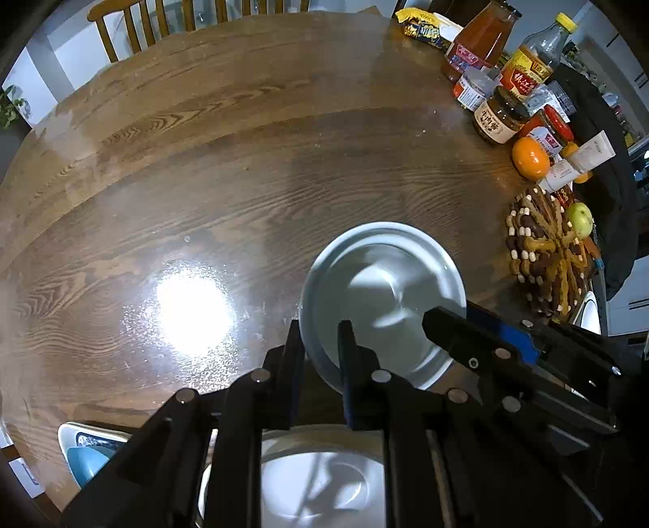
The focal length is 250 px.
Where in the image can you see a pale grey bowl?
(381, 293)

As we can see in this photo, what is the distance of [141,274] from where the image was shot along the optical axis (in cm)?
15.3

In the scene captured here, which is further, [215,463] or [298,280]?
[298,280]

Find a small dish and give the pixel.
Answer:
(85, 455)

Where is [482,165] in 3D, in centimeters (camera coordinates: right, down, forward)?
(18.4, -11.7, 23.3)

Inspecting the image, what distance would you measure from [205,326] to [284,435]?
9.3 cm

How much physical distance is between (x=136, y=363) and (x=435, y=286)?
21.3 centimetres

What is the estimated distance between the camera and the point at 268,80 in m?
0.214

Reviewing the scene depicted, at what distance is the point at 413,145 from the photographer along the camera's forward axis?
0.219 meters

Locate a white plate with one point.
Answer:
(321, 479)

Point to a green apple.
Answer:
(580, 213)

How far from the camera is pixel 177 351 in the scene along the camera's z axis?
0.480 feet

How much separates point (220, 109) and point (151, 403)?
0.269 metres

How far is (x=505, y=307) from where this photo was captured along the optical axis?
0.640 ft

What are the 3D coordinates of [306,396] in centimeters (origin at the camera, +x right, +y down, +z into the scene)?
(-1.4, 9.0, 15.4)

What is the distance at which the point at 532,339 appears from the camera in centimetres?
8.4

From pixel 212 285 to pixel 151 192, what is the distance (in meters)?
0.105

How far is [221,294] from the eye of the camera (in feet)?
0.528

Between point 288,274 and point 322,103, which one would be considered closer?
point 288,274

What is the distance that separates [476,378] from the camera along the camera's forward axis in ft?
0.571

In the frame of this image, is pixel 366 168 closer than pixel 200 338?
No
